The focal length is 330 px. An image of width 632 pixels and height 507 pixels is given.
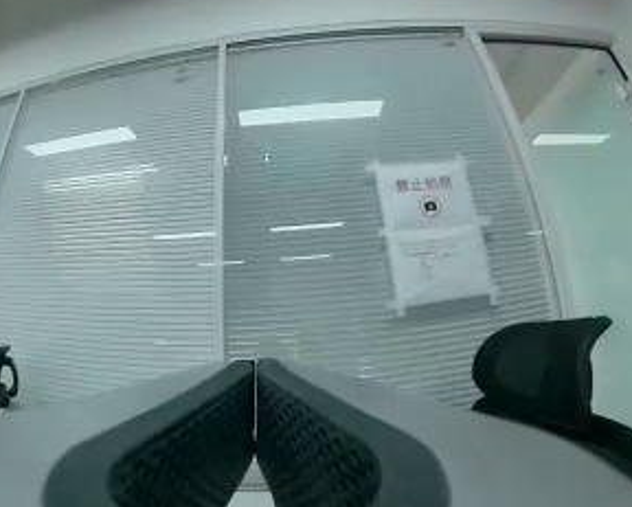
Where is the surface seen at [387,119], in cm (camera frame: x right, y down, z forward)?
(26.4, -46.8, 112.2)

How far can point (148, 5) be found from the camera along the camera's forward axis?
1.252 metres

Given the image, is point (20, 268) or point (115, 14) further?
point (115, 14)

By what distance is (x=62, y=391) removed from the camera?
891 millimetres

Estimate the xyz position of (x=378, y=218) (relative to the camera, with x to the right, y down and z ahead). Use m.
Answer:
(0.198, -0.108, 1.044)

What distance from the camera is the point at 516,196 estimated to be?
1069mm

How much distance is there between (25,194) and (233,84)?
99.3 centimetres

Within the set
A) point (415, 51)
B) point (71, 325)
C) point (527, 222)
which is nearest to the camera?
point (71, 325)

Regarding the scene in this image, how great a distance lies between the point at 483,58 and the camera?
1186 mm

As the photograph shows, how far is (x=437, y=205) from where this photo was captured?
3.461 feet

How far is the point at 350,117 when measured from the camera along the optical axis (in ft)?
3.680

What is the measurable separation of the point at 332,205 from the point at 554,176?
0.858m

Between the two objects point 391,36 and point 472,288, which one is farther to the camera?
point 391,36

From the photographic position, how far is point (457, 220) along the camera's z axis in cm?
104.5

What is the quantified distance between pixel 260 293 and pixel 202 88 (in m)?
0.830

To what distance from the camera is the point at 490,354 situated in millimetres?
659

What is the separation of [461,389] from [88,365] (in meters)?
1.148

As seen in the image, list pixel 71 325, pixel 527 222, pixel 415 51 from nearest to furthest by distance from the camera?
1. pixel 71 325
2. pixel 527 222
3. pixel 415 51

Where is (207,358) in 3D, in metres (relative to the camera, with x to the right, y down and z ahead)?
(-0.313, 0.320, 0.942)

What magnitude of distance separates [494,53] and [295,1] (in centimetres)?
92.6

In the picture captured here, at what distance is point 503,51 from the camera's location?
1248 mm

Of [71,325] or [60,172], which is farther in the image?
[60,172]

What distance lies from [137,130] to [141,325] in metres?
0.744
